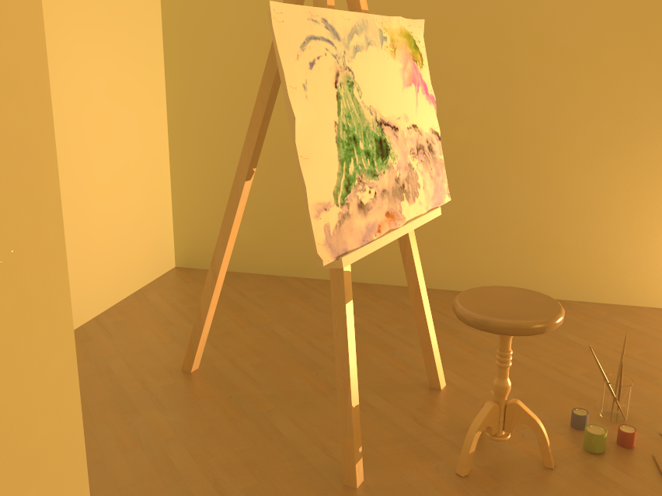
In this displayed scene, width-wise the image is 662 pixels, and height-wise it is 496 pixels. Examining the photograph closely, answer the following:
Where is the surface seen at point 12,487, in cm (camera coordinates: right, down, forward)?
(-40, 30, 88)

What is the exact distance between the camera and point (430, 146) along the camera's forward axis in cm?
265

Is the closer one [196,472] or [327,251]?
[327,251]

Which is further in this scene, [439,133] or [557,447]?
[439,133]

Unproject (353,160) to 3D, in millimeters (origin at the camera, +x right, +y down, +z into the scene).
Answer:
(71, -270, 2117)

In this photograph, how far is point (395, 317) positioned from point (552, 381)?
36.3 inches

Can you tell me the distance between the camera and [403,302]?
376 cm

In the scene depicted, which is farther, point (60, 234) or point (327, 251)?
point (327, 251)

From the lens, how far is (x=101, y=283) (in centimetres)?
357

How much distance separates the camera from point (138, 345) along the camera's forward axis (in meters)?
3.19

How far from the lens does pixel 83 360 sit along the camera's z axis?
3.04m

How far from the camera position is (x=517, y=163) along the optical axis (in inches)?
145

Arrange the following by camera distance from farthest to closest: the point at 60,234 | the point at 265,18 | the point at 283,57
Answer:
the point at 265,18 > the point at 283,57 > the point at 60,234

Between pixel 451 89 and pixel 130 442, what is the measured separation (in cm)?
237

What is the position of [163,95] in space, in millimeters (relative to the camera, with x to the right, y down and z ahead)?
(-979, -892, 4047)

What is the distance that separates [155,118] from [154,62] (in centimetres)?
31

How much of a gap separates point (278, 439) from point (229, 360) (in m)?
0.70

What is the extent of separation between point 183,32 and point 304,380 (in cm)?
221

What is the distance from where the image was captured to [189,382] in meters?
2.84

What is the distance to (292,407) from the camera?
2640 mm

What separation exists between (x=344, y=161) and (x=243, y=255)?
225cm

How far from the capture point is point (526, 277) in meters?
3.82

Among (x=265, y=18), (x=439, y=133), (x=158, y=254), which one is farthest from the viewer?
(x=158, y=254)
